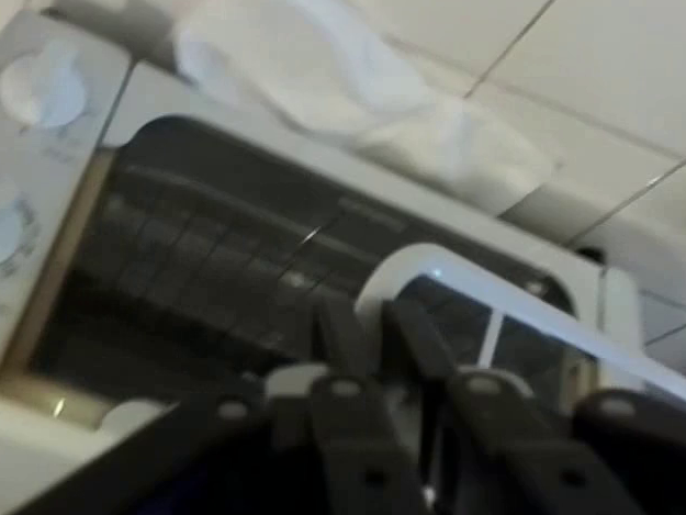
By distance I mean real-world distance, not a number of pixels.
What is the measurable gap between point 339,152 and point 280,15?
0.083 meters

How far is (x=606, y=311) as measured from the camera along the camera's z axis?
1.477ft

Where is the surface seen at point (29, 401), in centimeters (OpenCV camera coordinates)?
(-12.3, 5.7, 30.2)

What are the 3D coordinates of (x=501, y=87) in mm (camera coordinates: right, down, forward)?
(73, -81, 396)

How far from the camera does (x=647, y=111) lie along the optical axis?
0.394 metres

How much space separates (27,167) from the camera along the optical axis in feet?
1.097

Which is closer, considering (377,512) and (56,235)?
(377,512)

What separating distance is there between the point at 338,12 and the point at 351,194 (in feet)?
0.307

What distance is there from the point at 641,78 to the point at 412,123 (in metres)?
0.103

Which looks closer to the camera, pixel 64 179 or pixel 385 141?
pixel 64 179

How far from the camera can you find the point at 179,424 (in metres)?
0.115

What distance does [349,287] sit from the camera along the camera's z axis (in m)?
0.464

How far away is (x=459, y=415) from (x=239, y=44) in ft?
0.959

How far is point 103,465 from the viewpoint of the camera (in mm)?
104

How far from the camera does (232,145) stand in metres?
0.400

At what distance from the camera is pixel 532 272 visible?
1.462 feet

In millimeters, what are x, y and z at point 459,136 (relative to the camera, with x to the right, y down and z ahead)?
(57, -61, 420)

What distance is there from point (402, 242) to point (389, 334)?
0.259m

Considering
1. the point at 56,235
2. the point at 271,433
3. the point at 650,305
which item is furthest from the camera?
the point at 650,305

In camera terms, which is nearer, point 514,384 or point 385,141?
point 514,384

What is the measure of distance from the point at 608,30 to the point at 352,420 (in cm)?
28.9

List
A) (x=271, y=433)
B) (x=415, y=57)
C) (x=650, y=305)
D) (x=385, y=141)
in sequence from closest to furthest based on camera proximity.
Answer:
1. (x=271, y=433)
2. (x=415, y=57)
3. (x=385, y=141)
4. (x=650, y=305)

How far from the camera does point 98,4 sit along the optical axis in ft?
1.282
